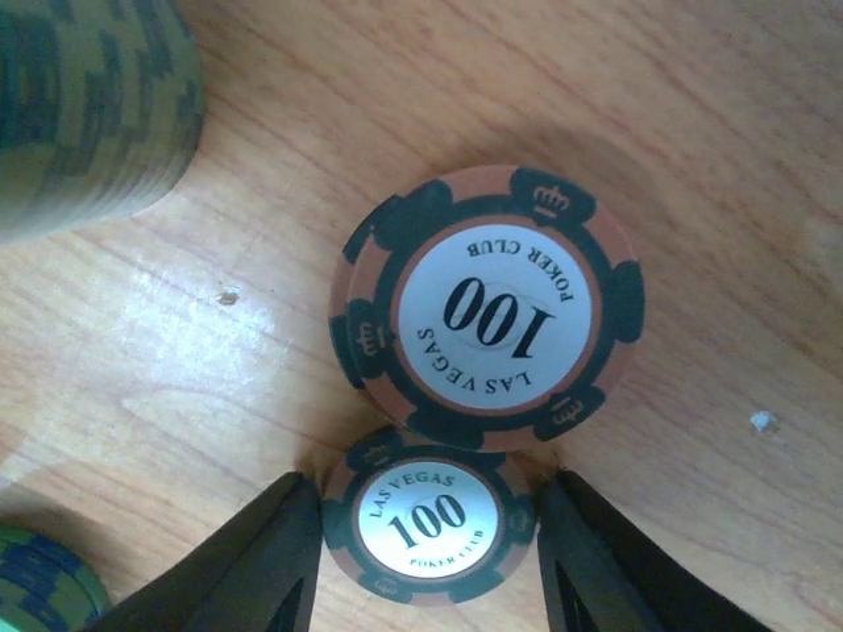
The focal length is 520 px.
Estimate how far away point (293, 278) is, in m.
0.084
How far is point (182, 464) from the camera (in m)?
0.095
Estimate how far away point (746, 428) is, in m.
0.091
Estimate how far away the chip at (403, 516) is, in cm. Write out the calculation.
Real span ≈ 3.7 cm
Edge pixels: (324, 497), (528, 546)
Span in pixels = √((528 − 324)² + (546 − 497)²) = 210 px
Depth = focal length × real span ÷ span in pixels = 520 × 3.7 ÷ 210 = 9.2 cm
